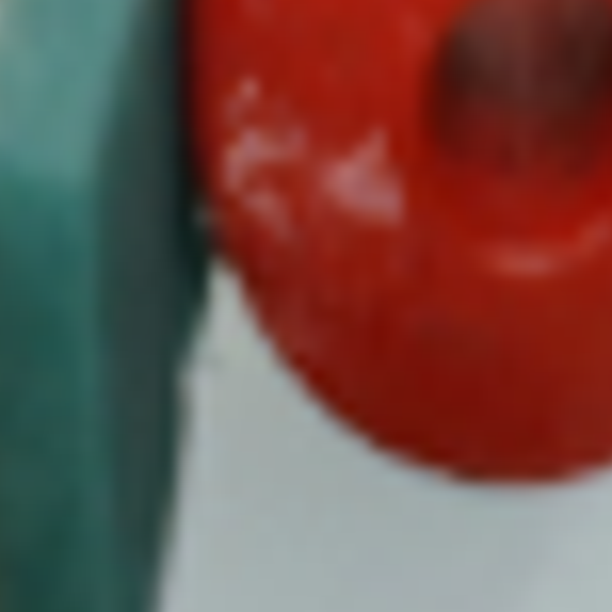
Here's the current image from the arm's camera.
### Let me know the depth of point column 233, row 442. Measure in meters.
0.293 meters

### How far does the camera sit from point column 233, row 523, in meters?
0.304 meters

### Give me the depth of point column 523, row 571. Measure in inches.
12.3 inches

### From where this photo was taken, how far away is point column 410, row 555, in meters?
0.308 meters

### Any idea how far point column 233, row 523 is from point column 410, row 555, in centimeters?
4.6 centimeters

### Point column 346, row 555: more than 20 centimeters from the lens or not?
Yep

